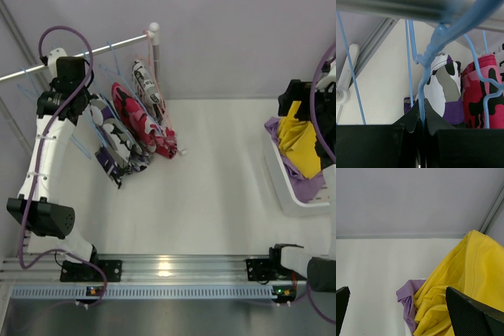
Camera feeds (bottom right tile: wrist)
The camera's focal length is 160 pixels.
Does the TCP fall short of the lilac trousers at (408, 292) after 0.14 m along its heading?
no
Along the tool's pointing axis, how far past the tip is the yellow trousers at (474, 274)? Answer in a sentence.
The approach depth from the fingertips to the yellow trousers at (474, 274) is about 9 cm.
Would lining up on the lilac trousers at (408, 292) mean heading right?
yes
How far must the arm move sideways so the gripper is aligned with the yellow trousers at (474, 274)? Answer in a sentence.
For the fingers to line up with the yellow trousers at (474, 274), the hand should shift 14 cm to the right.
